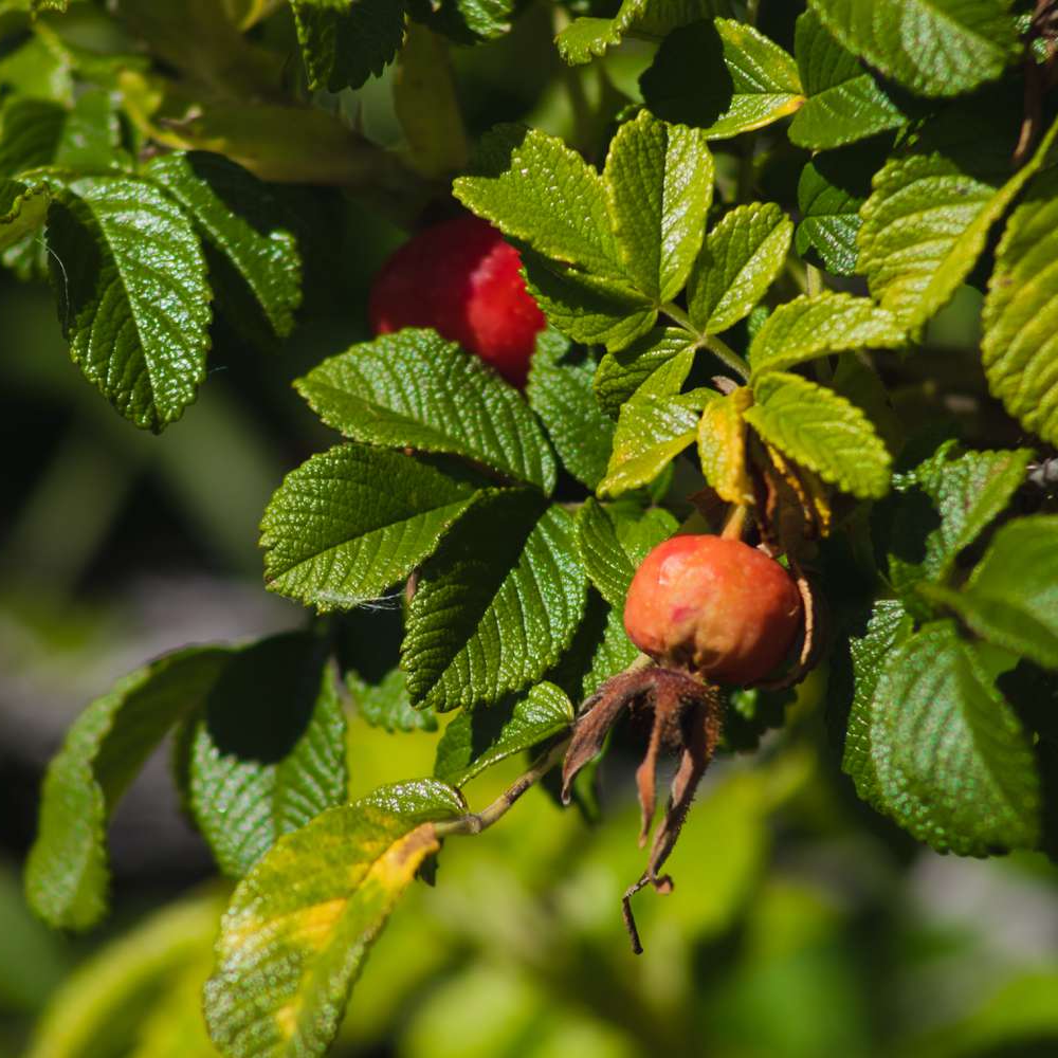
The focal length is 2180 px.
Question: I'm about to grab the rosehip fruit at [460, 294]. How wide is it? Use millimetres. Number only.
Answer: 26

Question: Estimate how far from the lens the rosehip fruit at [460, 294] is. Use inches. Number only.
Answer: 13.6

